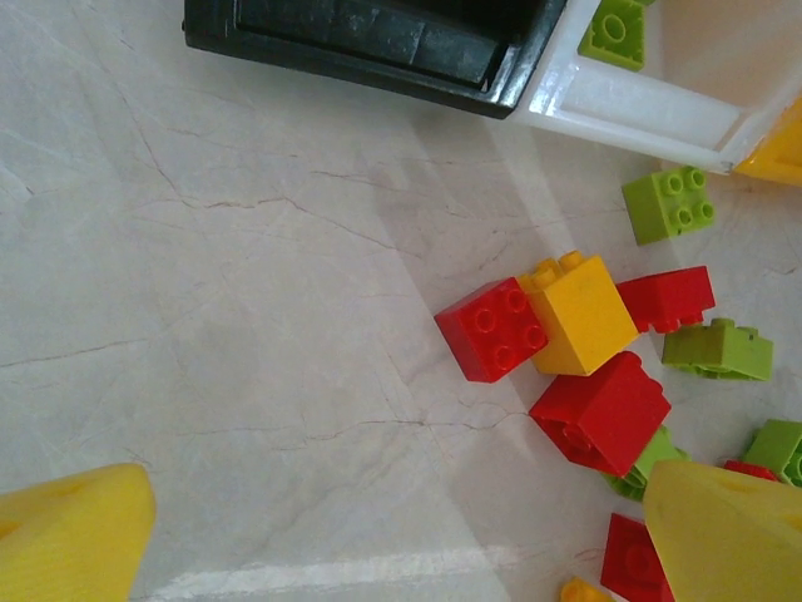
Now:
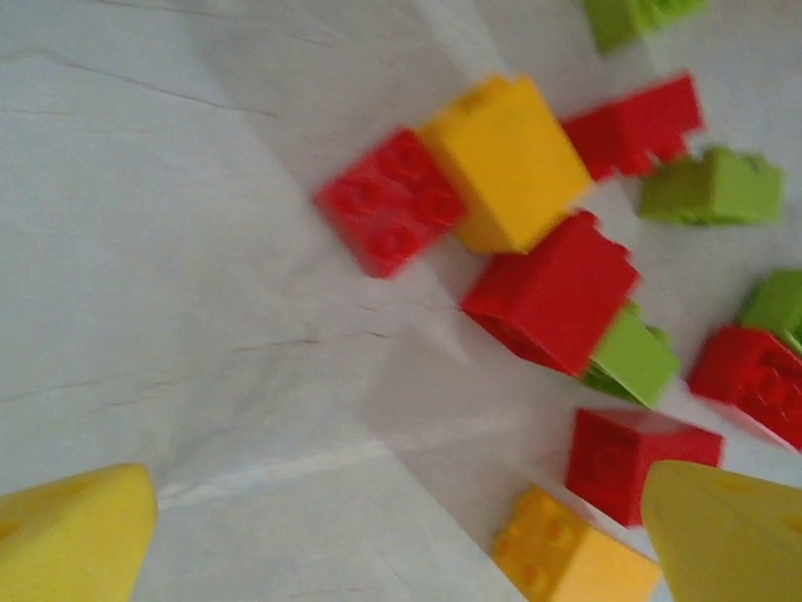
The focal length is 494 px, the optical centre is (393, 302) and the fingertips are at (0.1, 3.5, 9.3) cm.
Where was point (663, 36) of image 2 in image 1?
[682, 238]
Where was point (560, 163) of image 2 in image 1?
[618, 317]
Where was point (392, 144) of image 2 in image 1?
[503, 287]
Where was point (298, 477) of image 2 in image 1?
[395, 532]
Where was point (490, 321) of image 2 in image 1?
[555, 426]
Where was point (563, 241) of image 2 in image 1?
[615, 371]
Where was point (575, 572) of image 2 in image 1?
out of view
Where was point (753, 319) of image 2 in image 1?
[753, 457]
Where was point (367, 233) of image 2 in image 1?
[483, 346]
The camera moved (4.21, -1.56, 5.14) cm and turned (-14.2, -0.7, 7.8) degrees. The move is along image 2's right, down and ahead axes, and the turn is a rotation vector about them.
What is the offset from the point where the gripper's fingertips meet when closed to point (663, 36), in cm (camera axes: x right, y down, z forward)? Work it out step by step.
Same point in image 1: (682, 238)
Lens distortion: small
Without the rotation = (682, 238) rotated by (14.2, 0.7, -7.8) degrees = (692, 62)
Shift in x = 692 - 663 = 29 px
Pixels from centre = 692 - 393 = 299 px
Depth = (focal length × move right - pixels from centre × move ahead) / shift = (494 × 4.21 - 299 × 5.14) / 29 = (2079.74 - 1536.86) / 29 = 542.88 / 29 = 18.7 cm
Right of the camera ≈ 10.4 cm
Down from the camera ≈ -10.3 cm
From the fingertips = (right, down, depth) - fingertips = (10.4, -10.3, 18.7) - (0.1, 3.5, 9.3) = (10.3, -13.8, 9.4) cm
Between the fingers? no
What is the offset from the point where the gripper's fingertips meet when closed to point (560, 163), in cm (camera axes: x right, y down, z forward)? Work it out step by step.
Same point in image 1: (618, 317)
Lens distortion: small
Without the rotation = (618, 317) rotated by (14.2, 0.7, -7.8) degrees = (624, 160)
Shift in x = 624 - 560 = 64 px
Pixels from centre = 624 - 393 = 231 px
Depth = (focal length × move right - pixels from centre × move ahead) / shift = (494 × 4.21 - 231 × 5.14) / 64 = (2079.74 - 1187.34) / 64 = 892.4 / 64 = 13.9 cm
Right of the camera = (x - centre x) × depth / focal length = (560 - 393) × 13.9 / 494 = 4.7 cm
Down from the camera = (y - centre y) × depth / focal length = (163 - 302) × 13.9 / 494 = -3.9 cm
From the fingertips = (right, down, depth) - fingertips = (4.7, -3.9, 13.9) - (0.1, 3.5, 9.3) = (4.6, -7.4, 4.6) cm
Between the fingers? no
